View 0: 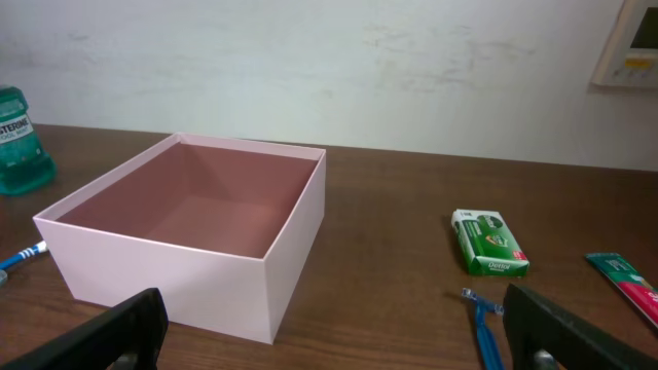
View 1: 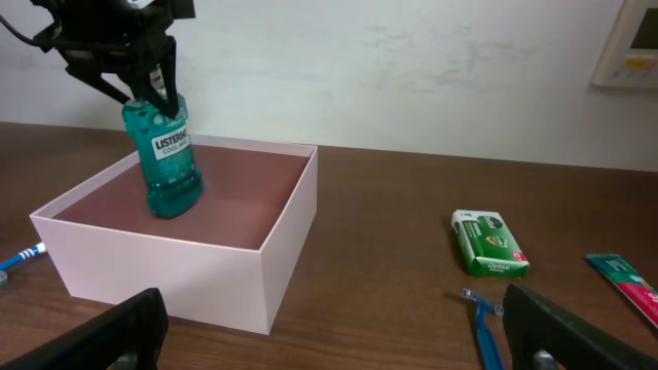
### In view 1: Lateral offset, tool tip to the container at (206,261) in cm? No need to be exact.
Left by 9 cm

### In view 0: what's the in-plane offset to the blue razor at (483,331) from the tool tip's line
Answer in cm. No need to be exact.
Right by 13 cm / down by 16 cm

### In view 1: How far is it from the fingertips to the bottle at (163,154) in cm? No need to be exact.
Approximately 32 cm

